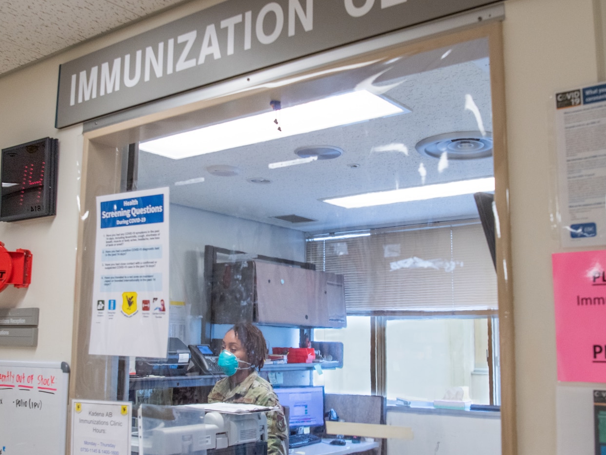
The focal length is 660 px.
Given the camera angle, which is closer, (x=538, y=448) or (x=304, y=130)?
(x=538, y=448)

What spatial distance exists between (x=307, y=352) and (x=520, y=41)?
4.79ft

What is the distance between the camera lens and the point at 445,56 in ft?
4.96

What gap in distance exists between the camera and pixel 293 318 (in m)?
2.51

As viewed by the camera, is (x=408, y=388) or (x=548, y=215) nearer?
(x=548, y=215)

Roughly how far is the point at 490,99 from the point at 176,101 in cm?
97

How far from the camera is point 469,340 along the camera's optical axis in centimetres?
201

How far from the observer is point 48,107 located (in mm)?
2375

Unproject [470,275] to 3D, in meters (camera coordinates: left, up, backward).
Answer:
(-0.52, -0.15, -2.04)

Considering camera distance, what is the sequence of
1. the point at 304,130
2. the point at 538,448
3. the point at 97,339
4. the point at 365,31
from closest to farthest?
the point at 538,448, the point at 365,31, the point at 97,339, the point at 304,130

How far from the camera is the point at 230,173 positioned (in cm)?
266

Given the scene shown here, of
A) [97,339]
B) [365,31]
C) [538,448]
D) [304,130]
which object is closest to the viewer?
[538,448]

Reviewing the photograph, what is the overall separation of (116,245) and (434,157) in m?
1.08

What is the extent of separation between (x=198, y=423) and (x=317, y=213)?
0.98m

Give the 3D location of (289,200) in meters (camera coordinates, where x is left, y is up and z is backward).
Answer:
(0.06, 0.11, -2.80)

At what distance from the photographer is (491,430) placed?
6.04 ft

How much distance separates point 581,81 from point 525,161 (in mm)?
181

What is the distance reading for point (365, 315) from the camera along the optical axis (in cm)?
235

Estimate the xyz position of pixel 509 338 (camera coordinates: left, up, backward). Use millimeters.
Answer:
(-407, -220, -1299)

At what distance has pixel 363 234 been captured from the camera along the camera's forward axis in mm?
2527

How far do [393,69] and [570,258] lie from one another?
64 cm

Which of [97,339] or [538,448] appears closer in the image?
[538,448]

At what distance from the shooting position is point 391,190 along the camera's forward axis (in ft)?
7.95
